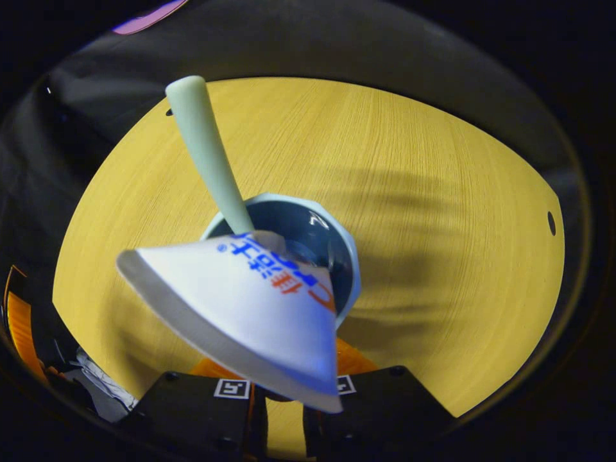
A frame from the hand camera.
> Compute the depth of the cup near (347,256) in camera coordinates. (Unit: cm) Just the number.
10.5
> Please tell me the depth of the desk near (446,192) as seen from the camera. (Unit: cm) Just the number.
23.9
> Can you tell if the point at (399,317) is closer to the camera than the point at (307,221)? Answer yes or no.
no
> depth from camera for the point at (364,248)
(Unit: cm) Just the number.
21.8
